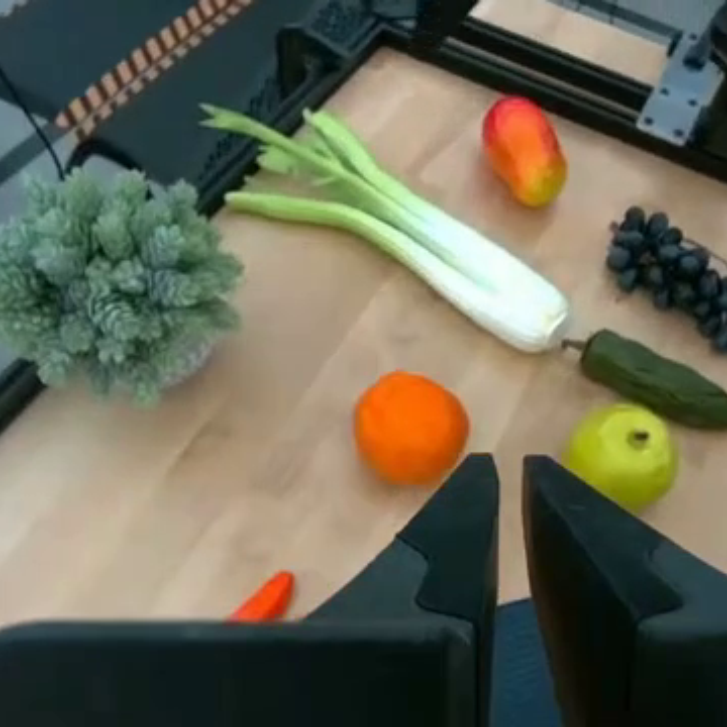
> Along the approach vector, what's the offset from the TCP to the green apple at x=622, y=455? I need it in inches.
About 10.6 inches
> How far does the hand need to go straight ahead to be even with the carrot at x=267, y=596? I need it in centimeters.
About 22.5 centimeters
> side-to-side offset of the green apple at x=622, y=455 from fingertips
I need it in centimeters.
Right: 9.9 centimeters
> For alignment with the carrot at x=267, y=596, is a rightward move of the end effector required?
No
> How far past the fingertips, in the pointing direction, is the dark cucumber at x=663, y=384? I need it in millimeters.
About 350 millimeters
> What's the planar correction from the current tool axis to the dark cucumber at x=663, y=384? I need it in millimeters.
Right: 148 millimeters, then down: 118 millimeters
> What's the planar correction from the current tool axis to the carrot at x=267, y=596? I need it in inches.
Left: 4.6 inches, then down: 8.1 inches
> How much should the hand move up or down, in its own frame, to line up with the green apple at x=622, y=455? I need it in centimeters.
Down: 13.4 centimeters
